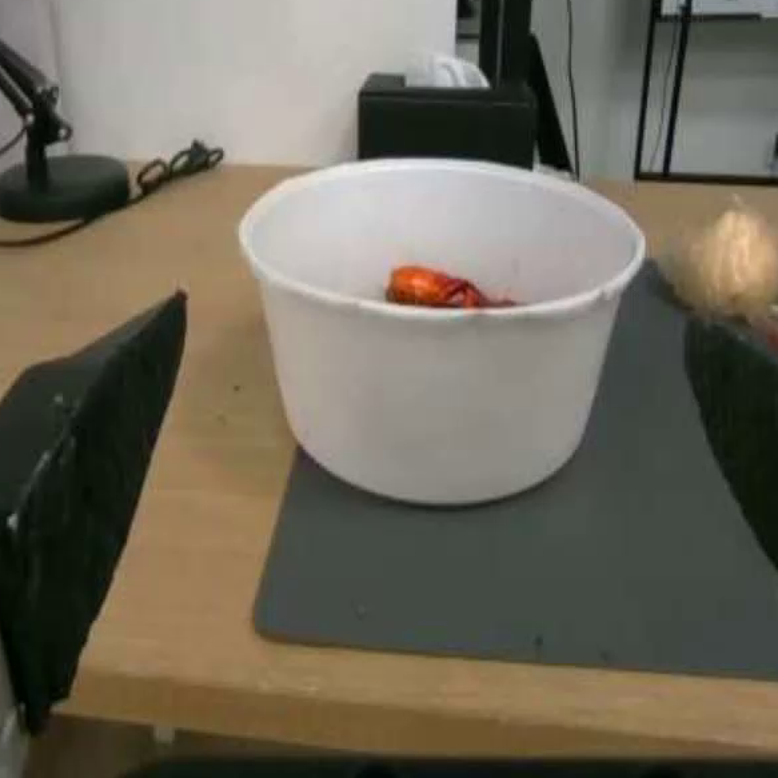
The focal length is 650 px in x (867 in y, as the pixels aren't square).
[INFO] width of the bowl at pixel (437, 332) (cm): 17.4
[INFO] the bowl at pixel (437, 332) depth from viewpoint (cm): 28.5
